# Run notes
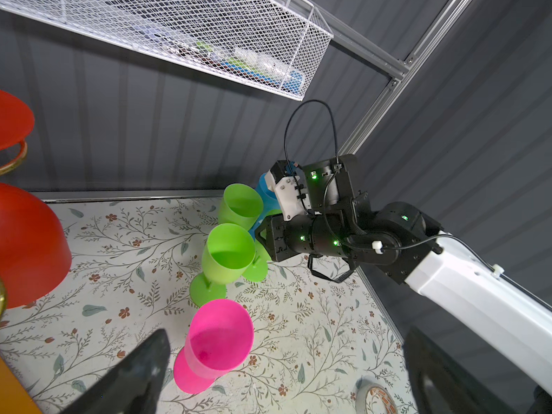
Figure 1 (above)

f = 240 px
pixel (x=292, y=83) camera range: 41.4 centimeters.
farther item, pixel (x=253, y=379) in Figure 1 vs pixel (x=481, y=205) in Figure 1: Pixel (x=481, y=205) in Figure 1.
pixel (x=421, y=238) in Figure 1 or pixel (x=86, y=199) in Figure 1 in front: Pixel (x=421, y=238) in Figure 1.
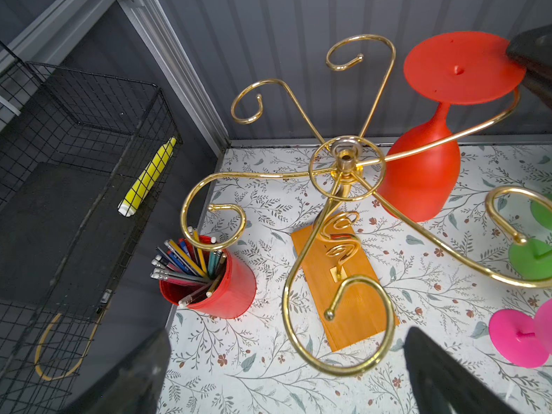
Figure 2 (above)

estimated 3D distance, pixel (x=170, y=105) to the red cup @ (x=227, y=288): 39.5 centimeters.
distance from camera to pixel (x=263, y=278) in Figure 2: 48.4 centimeters.
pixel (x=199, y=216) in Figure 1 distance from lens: 61.0 centimeters.
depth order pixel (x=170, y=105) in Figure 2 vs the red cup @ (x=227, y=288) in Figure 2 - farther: Pixel (x=170, y=105) in Figure 2.
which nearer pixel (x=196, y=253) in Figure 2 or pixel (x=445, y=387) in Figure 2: Pixel (x=445, y=387) in Figure 2.
